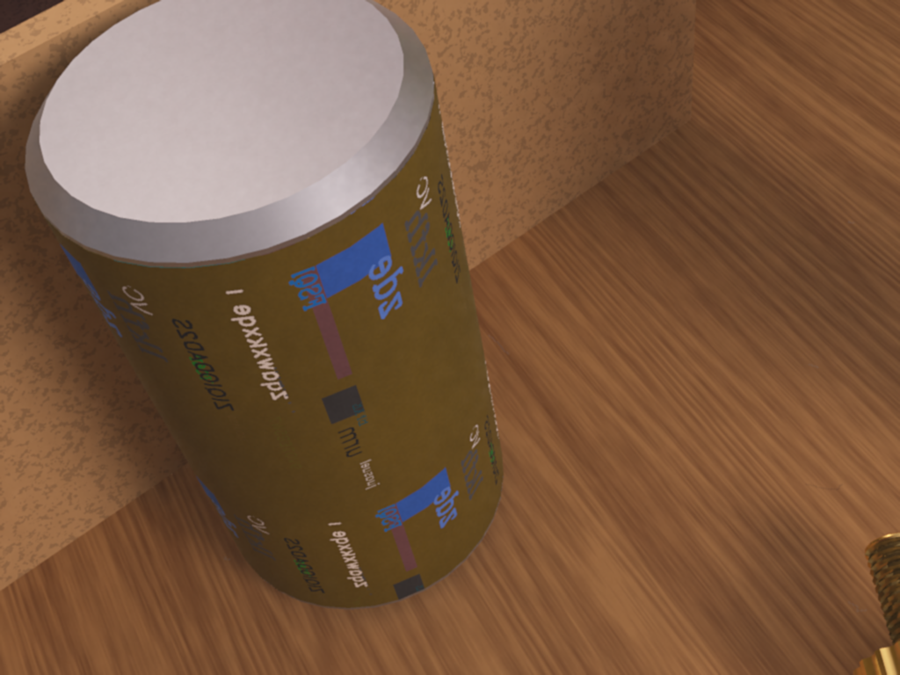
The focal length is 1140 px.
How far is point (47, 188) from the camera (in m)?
0.171
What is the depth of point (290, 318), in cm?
17.2
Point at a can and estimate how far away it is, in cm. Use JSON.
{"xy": [286, 279], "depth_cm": 16.6}
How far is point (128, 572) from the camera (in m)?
0.267
